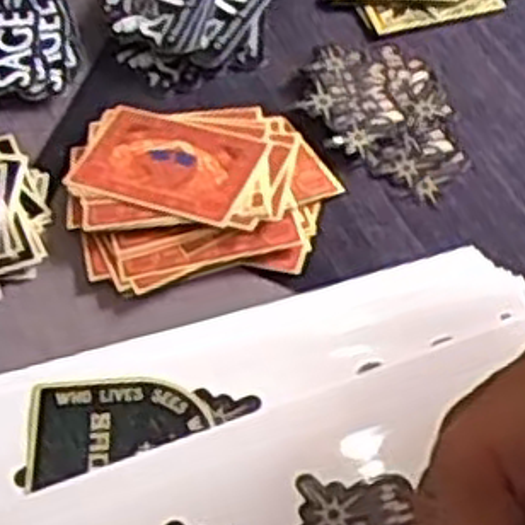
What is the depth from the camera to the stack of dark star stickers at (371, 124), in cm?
50.6
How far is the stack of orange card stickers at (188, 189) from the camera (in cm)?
48.2
